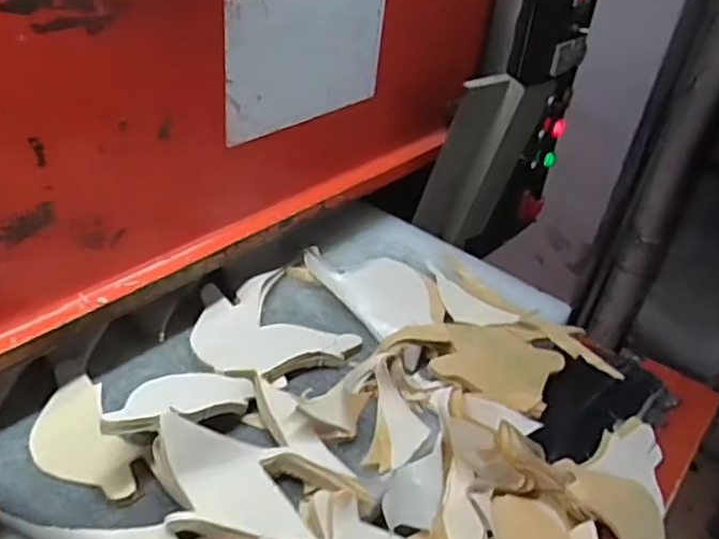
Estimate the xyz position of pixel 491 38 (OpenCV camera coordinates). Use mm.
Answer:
(211, -370, 1067)

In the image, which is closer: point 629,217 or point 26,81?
point 26,81

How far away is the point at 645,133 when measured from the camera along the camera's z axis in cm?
174.1

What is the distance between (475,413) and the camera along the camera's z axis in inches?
25.13

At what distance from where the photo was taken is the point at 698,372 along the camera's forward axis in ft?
6.848

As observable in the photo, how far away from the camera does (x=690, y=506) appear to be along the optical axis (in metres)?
1.778

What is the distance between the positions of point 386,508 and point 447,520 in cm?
5.6

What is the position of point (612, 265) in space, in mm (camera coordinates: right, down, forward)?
(759, -13, 2008)

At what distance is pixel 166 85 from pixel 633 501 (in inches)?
22.36

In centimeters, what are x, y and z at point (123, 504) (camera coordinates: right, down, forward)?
(-19.7, 19.5, 54.9)

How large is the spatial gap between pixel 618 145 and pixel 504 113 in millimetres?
988

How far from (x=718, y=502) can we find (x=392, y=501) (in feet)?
5.325

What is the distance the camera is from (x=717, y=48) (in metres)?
1.540

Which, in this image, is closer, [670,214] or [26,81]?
[26,81]

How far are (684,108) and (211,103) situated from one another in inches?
55.89

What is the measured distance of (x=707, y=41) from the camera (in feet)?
5.062

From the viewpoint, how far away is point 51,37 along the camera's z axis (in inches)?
19.17

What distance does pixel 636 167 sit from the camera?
180.5 centimetres

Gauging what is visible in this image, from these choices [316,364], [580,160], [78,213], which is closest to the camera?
[78,213]

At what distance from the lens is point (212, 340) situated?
2.311 ft

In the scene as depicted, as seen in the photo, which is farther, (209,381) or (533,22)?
(533,22)

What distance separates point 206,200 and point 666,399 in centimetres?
56.3

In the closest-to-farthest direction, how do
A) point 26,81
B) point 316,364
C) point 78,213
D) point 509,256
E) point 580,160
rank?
1. point 26,81
2. point 78,213
3. point 316,364
4. point 580,160
5. point 509,256
